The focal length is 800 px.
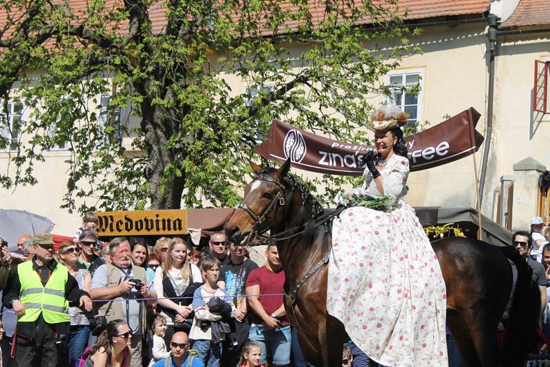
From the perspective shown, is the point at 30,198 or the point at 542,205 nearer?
the point at 542,205

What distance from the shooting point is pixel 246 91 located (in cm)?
1755

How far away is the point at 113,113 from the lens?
58.2 feet

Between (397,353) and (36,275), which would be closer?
(397,353)

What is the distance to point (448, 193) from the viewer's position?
21812 millimetres

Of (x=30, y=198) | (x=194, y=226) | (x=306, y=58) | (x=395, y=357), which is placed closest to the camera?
(x=395, y=357)

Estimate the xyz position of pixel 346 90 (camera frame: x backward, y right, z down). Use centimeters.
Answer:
(-1669, 150, -195)

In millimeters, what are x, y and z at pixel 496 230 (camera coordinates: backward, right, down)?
(-14195, 3936, 839)

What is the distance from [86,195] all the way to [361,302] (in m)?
13.3

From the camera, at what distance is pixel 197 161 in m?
16.8

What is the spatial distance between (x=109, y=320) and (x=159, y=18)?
56.4ft

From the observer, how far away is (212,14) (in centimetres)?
1738

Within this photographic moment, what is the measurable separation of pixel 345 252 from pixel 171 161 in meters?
11.0

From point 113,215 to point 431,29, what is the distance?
12.5m

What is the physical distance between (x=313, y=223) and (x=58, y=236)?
10.5m

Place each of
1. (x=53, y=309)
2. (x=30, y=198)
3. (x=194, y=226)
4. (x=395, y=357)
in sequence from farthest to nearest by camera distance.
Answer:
(x=30, y=198), (x=194, y=226), (x=53, y=309), (x=395, y=357)

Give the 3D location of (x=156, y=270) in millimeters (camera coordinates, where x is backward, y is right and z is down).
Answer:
(-10070, -1498, 1099)

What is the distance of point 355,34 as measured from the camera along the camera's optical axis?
17.3 meters

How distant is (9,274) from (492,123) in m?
15.2

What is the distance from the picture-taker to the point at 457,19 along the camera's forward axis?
21750mm

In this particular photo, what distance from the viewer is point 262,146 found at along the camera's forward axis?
11500 mm

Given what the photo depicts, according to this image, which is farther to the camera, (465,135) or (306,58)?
(306,58)

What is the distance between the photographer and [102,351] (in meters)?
8.26
